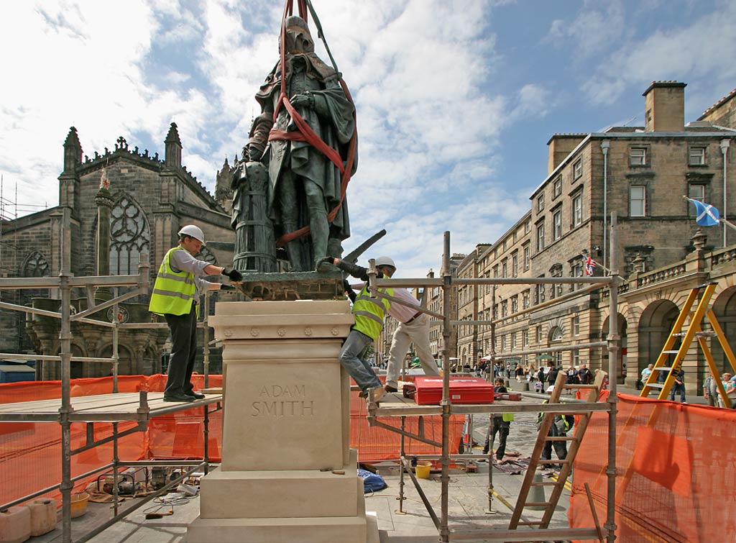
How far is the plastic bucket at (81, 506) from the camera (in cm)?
656.2
